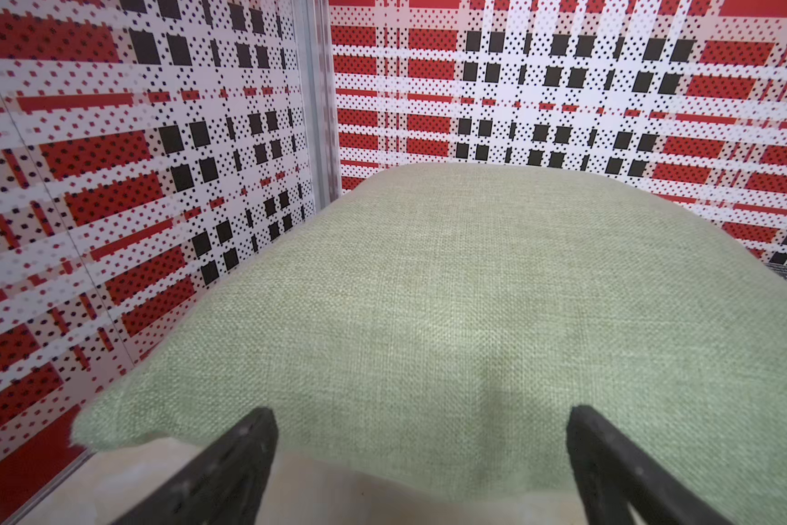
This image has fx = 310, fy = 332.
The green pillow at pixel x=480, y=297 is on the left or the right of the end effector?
Right.
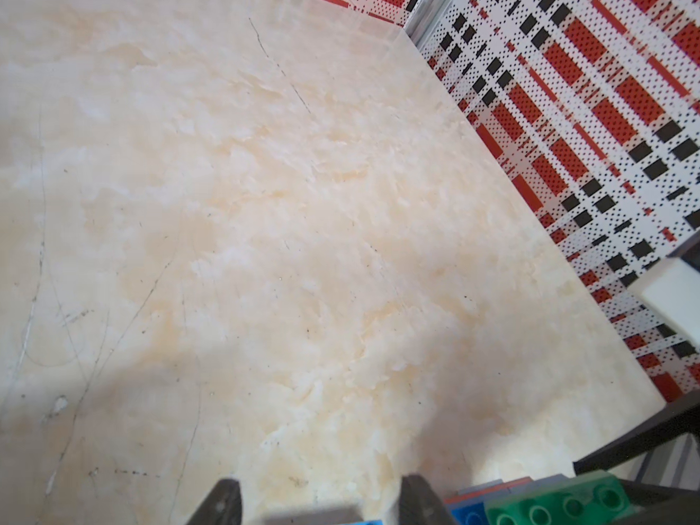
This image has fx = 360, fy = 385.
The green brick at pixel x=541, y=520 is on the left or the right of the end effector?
Right.
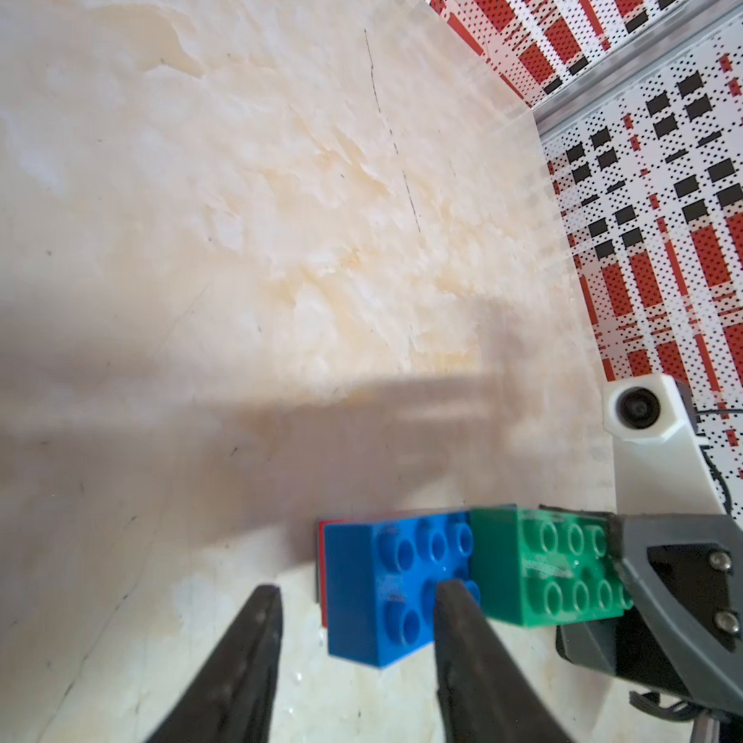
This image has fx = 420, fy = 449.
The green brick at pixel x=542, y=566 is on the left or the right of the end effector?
Right.
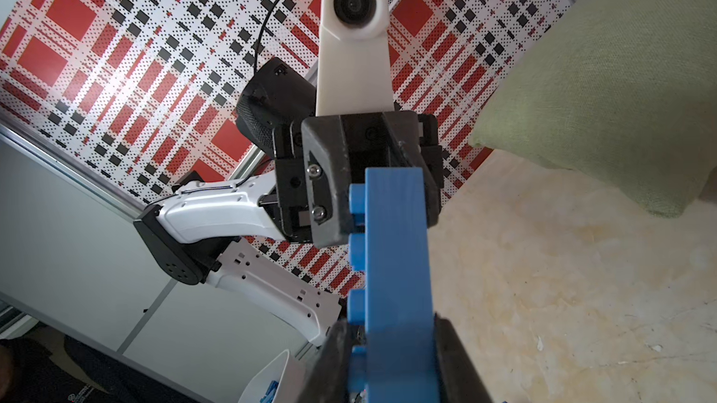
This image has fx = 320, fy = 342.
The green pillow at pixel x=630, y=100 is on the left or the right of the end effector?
Right.
